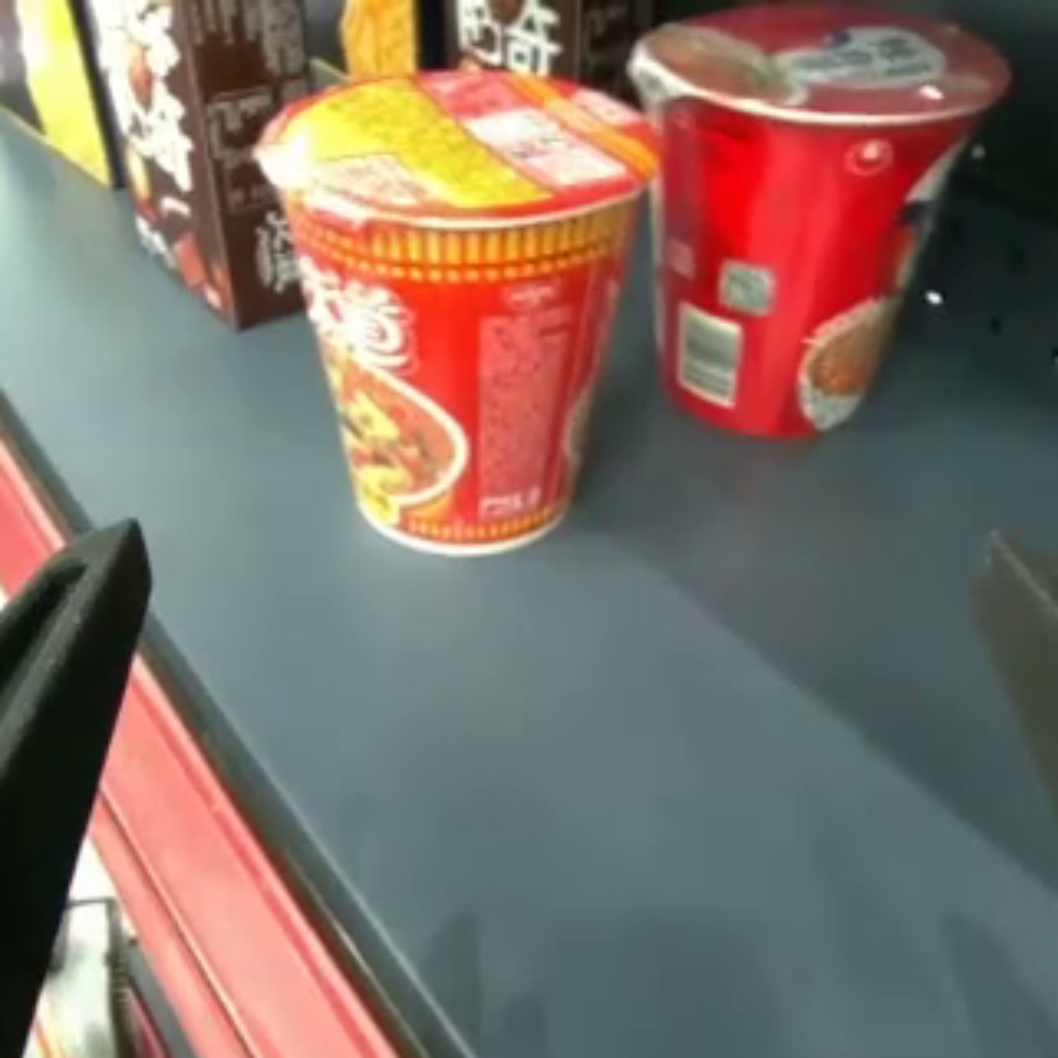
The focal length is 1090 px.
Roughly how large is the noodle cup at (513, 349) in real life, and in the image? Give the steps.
Real size: about 12.4 cm
Opposite edges: (435, 74), (560, 511)
Size in pixels = sqrt((560 - 435)^2 + (511 - 74)^2) = 455 px
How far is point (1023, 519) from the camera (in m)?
0.335
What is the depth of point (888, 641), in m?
0.296
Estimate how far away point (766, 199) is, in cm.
30.0
